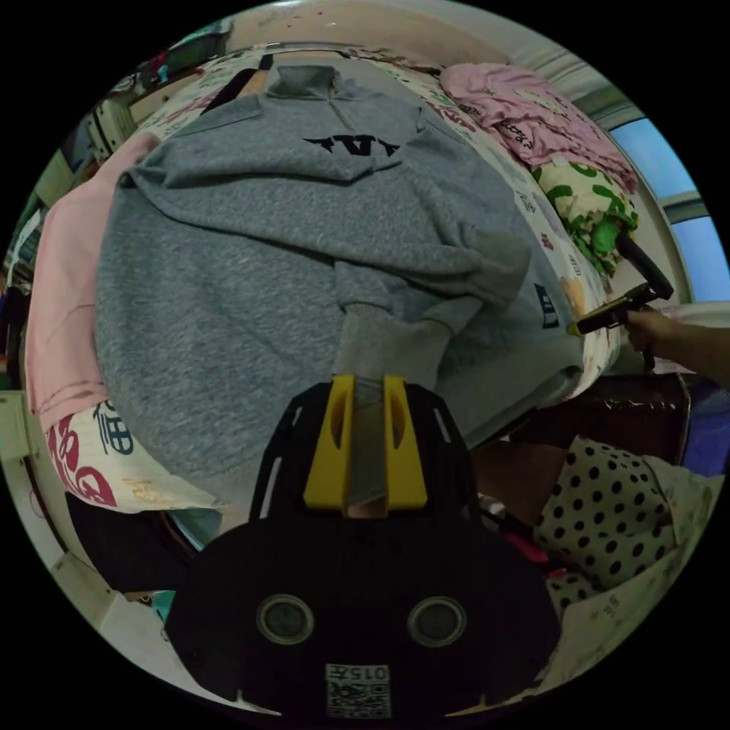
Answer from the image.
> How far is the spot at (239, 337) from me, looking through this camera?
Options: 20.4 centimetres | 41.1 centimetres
20.4 centimetres
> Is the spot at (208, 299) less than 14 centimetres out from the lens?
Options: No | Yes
No
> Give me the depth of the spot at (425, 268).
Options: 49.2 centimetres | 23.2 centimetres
23.2 centimetres
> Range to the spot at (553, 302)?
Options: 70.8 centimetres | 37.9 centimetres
37.9 centimetres
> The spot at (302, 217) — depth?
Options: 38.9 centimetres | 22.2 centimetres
22.2 centimetres
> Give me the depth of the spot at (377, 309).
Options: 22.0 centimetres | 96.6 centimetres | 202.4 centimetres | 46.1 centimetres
22.0 centimetres
